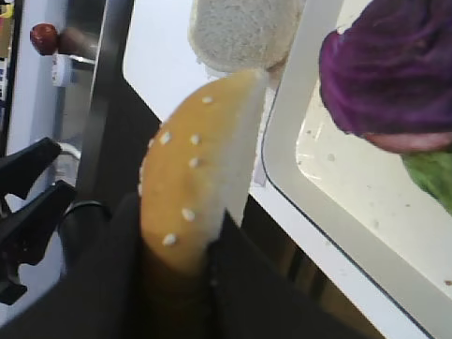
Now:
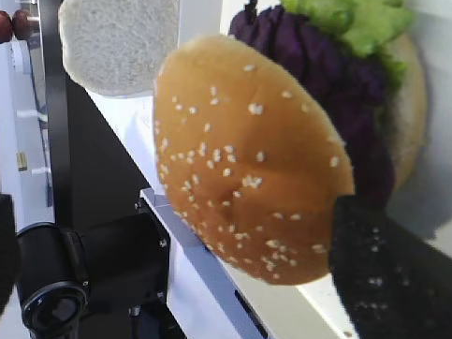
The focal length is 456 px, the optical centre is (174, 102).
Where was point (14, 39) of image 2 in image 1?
[57, 54]
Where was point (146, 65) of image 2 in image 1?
[256, 49]
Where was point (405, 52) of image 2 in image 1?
out of view
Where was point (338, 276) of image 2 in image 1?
on the gripper
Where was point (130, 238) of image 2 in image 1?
hidden
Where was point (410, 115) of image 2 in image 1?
out of view
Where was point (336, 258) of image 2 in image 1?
on the gripper
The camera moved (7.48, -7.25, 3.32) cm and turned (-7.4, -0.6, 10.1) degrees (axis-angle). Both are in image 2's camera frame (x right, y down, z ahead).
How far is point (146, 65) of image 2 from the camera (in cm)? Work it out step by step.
Same point in image 1: (256, 49)
Lens distortion: small
With the camera's turn undone = (256, 49) rotated by (7.4, 0.6, -10.1) degrees = (247, -26)
Disparity in x = 247 − 146 = 101 px
Pixels from centre = 247 − 174 = 73 px
Depth = (focal length × move right − pixels from centre × move ahead) / disparity = (456 × 7.48 − 73 × 3.32) / 101 = (3410.88 − 242.36) / 101 = 3168.52 / 101 = 31.4 cm
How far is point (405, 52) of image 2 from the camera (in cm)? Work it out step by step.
Same point in image 1: out of view, so can't triangulate
Depth ≈ 14.9 cm
